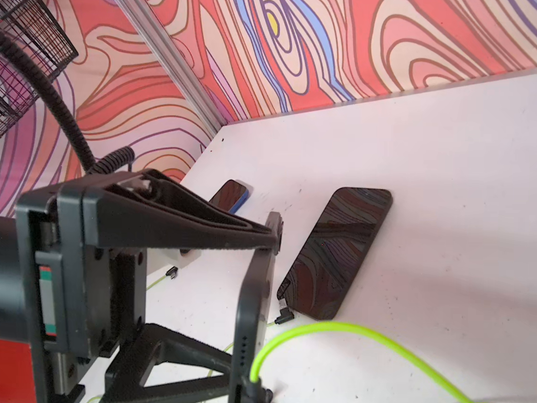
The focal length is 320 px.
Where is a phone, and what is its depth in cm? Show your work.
Pixel: (315, 285)
Edges: (301, 312), (364, 188)
Size in the image = √((364 − 301)² + (312 − 188)²) = 139 px
Actual size ≈ 15.1 cm
Depth = focal length × actual size / size in the image = 320 × 15.1 / 139 = 34.8 cm
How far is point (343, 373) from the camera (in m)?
0.261
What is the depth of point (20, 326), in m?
0.147
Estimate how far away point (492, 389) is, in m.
0.204
